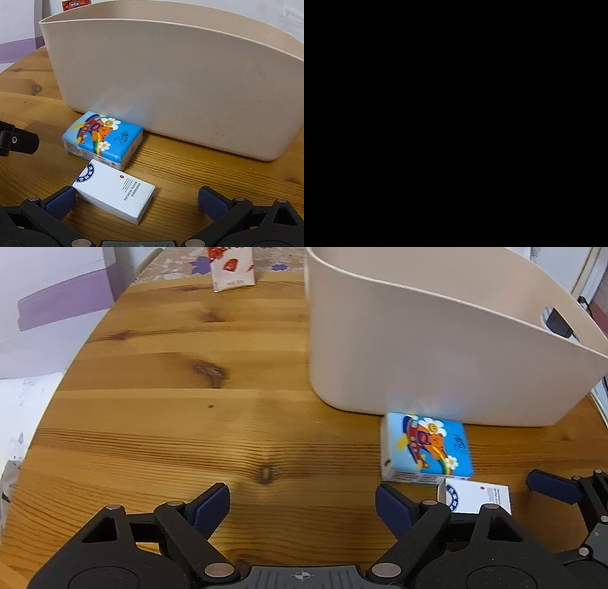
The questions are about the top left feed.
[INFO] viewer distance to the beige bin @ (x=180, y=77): 14 cm
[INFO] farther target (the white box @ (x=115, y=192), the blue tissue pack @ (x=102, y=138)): The blue tissue pack
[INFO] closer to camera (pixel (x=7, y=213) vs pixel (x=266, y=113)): Pixel (x=7, y=213)
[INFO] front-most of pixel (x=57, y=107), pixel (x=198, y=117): Pixel (x=198, y=117)
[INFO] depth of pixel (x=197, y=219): 13 cm
